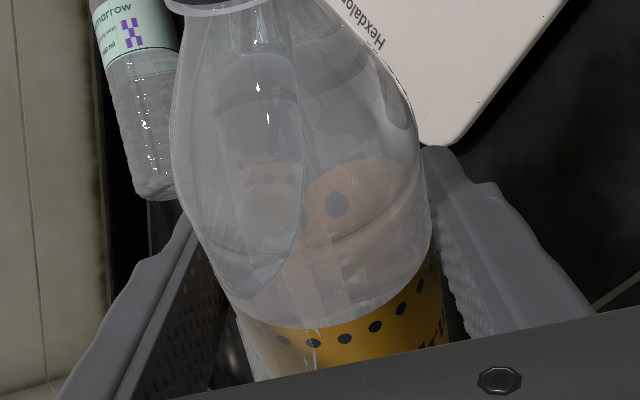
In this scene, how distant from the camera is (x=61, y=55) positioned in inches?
21.64

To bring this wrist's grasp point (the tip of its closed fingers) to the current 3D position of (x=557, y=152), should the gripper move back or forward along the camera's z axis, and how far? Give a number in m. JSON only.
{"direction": "forward", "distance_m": 0.069}

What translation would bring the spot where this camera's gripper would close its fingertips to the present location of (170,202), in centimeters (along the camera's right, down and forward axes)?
(-14.3, 0.0, 38.3)

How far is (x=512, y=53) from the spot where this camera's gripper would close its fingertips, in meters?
0.117

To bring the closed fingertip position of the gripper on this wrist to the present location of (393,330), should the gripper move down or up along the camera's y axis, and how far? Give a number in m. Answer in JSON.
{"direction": "down", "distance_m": 0.030}

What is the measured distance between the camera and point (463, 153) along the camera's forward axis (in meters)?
0.294

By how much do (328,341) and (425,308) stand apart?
0.029m

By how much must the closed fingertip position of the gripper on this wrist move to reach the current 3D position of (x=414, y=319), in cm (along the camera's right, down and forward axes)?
(2.3, 2.8, -3.2)

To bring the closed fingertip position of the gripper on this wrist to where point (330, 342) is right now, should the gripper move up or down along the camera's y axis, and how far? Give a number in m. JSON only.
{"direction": "down", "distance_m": 0.032}

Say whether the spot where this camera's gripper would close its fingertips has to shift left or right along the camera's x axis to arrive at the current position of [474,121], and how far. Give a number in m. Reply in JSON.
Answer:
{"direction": "right", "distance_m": 0.068}

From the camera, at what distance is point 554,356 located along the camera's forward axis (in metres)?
0.067

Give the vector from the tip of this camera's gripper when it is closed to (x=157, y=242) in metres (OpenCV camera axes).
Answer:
(-0.165, 0.040, 0.420)

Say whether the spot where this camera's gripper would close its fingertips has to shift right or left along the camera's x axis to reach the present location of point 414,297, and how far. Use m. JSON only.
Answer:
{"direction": "right", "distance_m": 0.023}

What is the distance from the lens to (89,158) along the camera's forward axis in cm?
58.1

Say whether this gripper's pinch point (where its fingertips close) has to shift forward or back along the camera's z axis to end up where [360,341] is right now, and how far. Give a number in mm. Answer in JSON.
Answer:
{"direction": "back", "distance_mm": 40}

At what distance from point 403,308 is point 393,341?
0.033 ft

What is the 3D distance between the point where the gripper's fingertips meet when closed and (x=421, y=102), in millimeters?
122

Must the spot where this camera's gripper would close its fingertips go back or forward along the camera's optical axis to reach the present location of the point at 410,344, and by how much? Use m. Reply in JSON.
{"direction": "back", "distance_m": 0.028}

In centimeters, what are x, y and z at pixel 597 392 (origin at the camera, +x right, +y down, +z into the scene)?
(2.8, 2.0, 6.1)
